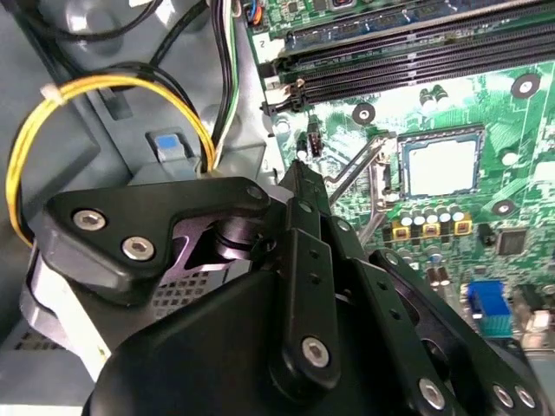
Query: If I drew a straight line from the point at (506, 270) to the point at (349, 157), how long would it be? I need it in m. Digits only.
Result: 0.145
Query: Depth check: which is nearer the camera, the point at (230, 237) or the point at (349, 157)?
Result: point at (230, 237)
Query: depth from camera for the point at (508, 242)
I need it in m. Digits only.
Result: 0.220
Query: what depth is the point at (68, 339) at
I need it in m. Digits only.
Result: 0.081
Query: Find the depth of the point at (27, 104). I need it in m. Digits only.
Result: 0.166
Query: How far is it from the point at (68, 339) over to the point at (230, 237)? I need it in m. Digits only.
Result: 0.052
